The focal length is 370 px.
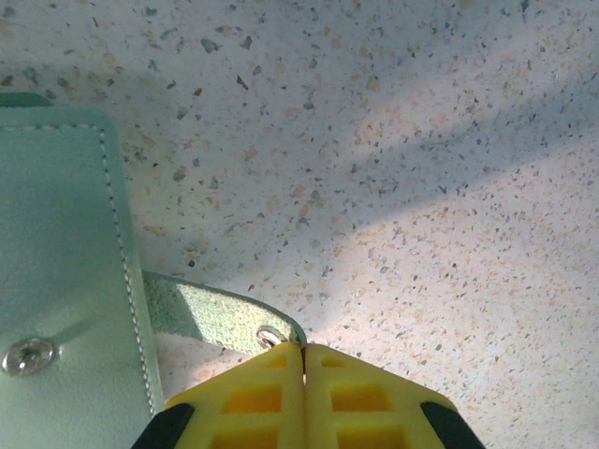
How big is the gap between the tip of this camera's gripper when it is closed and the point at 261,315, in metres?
0.017

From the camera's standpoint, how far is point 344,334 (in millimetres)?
148

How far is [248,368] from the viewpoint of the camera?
0.077 m

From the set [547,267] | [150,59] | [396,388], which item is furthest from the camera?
[547,267]

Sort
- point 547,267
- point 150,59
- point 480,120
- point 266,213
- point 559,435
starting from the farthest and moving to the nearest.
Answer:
point 559,435 > point 547,267 > point 480,120 > point 266,213 > point 150,59

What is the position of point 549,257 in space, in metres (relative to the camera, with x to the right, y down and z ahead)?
(0.128, 0.015, 0.187)

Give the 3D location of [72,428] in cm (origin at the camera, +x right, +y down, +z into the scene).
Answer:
(-5.7, 5.0, 9.0)

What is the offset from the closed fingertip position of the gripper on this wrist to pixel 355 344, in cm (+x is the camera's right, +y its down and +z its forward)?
(2.1, 1.4, 6.0)

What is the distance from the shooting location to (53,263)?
7.6 centimetres

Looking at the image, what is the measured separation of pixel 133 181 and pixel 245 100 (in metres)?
0.037

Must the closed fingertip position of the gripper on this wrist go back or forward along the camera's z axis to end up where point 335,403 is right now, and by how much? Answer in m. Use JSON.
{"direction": "back", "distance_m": 0.023}

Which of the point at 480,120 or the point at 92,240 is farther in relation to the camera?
the point at 480,120

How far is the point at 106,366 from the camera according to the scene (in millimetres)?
89

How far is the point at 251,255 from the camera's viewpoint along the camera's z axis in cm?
11.9

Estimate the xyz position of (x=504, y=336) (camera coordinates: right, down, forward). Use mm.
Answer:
(110, 58, 196)

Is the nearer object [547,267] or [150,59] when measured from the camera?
[150,59]

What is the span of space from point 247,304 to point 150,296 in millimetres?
28

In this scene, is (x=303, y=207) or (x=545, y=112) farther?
(x=545, y=112)

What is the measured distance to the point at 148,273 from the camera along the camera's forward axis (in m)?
0.100

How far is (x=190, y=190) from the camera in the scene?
0.104 m

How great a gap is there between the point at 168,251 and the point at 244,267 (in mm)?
24

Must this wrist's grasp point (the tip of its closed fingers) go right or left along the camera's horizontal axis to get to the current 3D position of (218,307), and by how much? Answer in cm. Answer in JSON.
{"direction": "left", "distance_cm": 2.4}

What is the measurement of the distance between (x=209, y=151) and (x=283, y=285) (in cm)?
5.3

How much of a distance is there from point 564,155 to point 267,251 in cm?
14.2

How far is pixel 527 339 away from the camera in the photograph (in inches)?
8.15

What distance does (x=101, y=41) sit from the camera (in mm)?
84

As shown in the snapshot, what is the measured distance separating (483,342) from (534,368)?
64 mm
